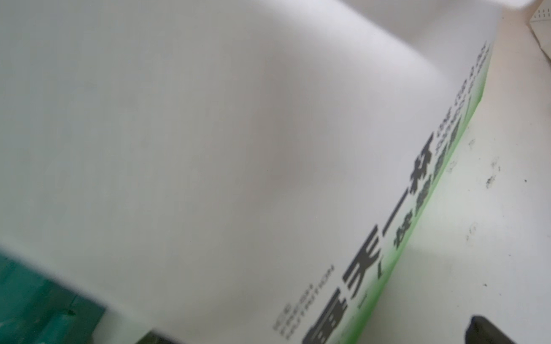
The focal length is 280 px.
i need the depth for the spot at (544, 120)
roughly 0.174 metres

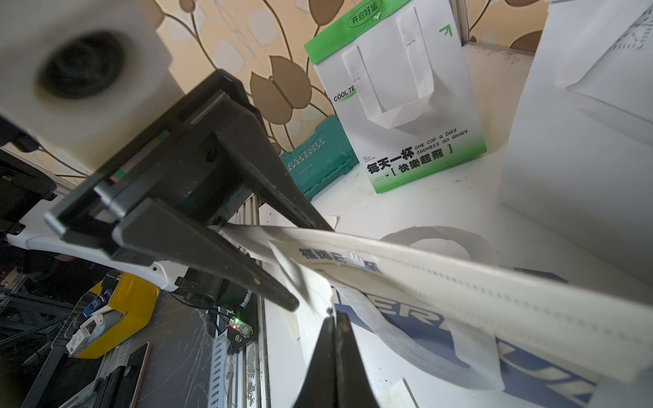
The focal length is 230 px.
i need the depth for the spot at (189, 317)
roughly 0.575 metres

